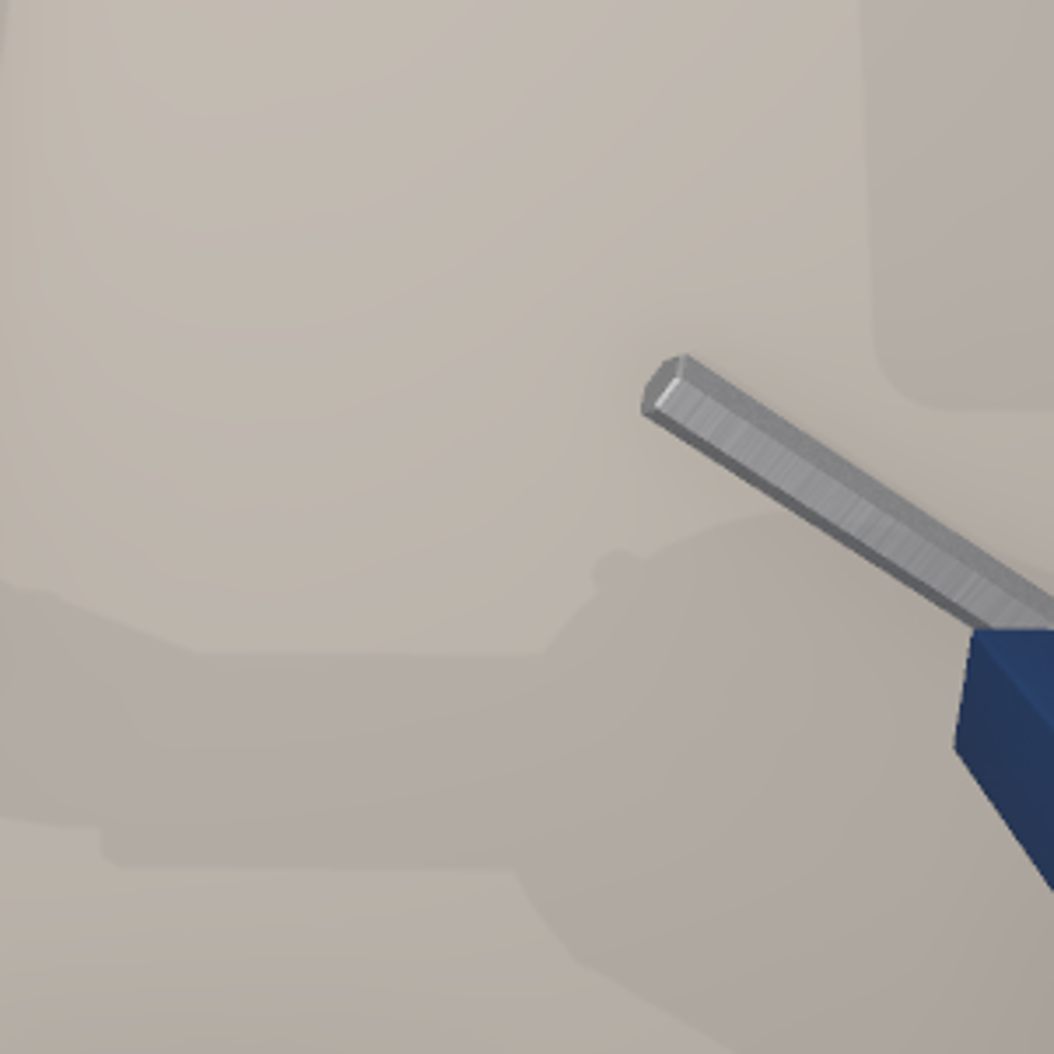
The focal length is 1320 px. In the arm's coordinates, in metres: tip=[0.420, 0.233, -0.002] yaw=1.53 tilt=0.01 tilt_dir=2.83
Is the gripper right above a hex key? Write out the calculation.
Hex key: pixel (964, 565)
Spot straight below the gripper: (397, 584)
Offset right in the picture: about 0.059 m
Offset up in the picture: about 0.006 m
Picture right, in the arm's axes = (cos(yaw), sin(yaw)) = (cos(1.53), sin(1.53)) = (0.041, 0.999)
Picture up, in the arm's axes = (-sin(yaw), cos(yaw)) = (-0.999, 0.041)
Move = offset right * picture right + offset up * picture up = 0.059 * (0.041, 0.999) + 0.006 * (-0.999, 0.041) = (-0.004, 0.059) m
New position = tip + move = (0.420, 0.233) + (-0.004, 0.059) = (0.416, 0.292) m
Distance to move = sqrt((-0.004)^2 + 0.059^2) = 0.059 m
Lined up (within 0.02 m)? 0.059 >= 0.02, so no
